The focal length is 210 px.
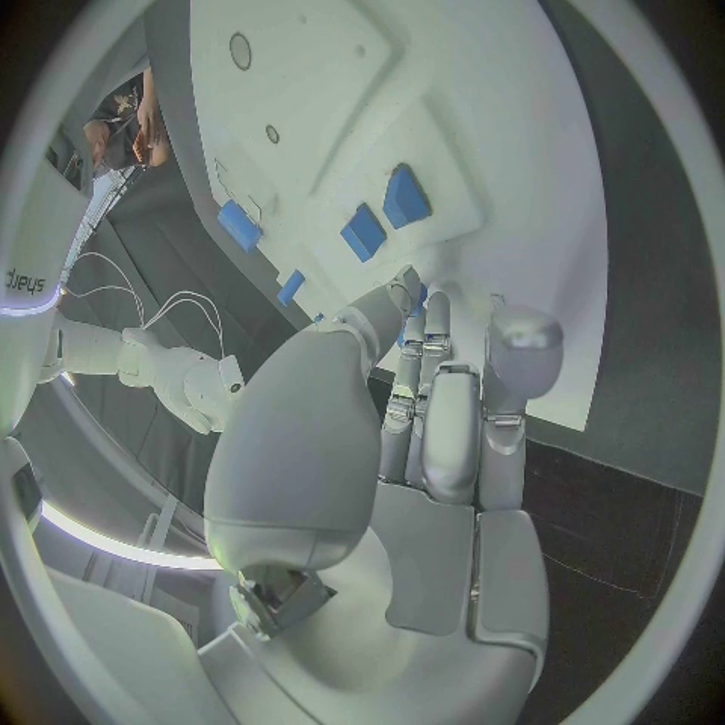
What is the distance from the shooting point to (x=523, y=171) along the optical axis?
0.050 m

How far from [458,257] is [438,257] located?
12 millimetres

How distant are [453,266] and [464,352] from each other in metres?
0.071

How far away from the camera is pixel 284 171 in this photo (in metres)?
0.122

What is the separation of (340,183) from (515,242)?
101mm

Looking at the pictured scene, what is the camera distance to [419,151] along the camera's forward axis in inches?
2.62

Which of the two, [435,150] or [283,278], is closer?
[435,150]

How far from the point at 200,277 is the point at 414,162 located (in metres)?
1.536

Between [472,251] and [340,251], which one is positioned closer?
[472,251]

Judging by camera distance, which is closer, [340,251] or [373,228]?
[373,228]

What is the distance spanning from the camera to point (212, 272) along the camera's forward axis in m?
1.093

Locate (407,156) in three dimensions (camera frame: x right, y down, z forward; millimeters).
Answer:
(17, -72, 71)

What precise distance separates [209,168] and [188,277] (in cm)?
127.2

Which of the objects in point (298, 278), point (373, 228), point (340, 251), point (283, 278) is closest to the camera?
point (373, 228)

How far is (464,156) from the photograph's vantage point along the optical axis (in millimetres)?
61

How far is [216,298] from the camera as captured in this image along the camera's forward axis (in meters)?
1.090

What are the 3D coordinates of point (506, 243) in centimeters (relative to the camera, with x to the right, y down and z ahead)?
(6.5, -4.5, 7.7)

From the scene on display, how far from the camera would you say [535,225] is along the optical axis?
0.061m

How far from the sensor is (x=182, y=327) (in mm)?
981

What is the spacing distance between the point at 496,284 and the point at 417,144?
70mm

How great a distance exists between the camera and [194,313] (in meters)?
1.027

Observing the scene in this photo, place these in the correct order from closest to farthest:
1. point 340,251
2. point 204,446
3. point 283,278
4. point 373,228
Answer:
point 373,228 → point 340,251 → point 283,278 → point 204,446

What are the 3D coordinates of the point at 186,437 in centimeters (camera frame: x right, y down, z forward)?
(-105.0, 33.9, 89.7)
